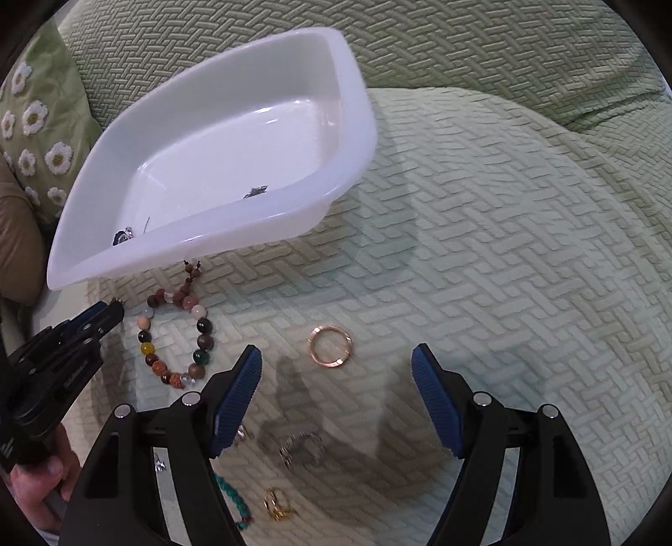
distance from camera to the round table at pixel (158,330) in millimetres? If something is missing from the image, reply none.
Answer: none
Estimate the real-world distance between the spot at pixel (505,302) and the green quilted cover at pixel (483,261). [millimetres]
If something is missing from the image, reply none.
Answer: 28 millimetres.
